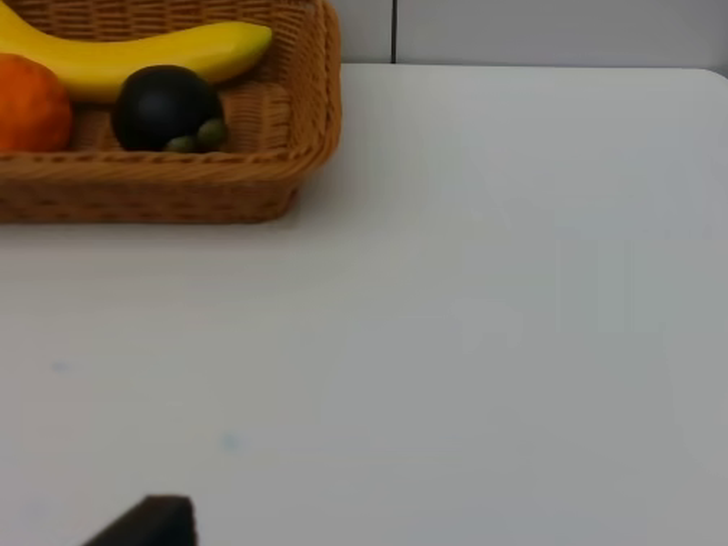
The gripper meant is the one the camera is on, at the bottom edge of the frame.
To center the gripper on the light basket @ column 174, row 194, go left or right?
left
By how much should the gripper move forward to bring its tips level with the light basket @ column 174, row 194 in millimetres? No need to be exact.
377 mm
